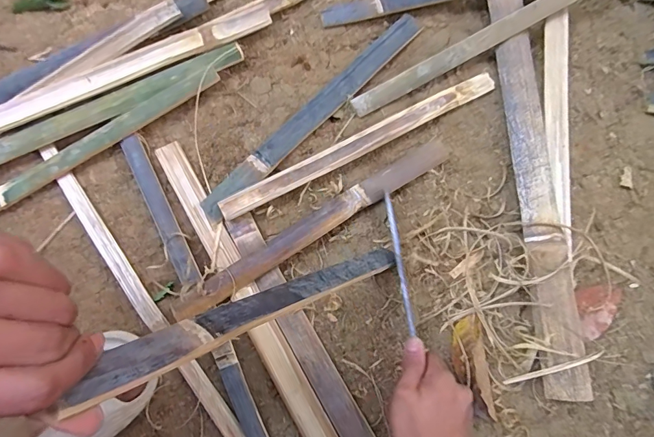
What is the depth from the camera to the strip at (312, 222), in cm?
51.7
